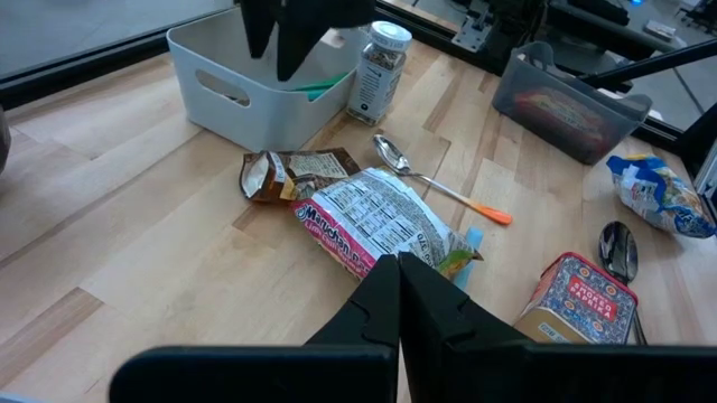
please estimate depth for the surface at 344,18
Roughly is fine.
27 cm or so.
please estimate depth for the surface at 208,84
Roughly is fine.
34 cm or so.
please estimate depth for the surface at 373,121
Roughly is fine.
44 cm or so.
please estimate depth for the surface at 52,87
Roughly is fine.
34 cm or so.
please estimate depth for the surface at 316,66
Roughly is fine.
48 cm or so.
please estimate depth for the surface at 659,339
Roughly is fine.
33 cm or so.
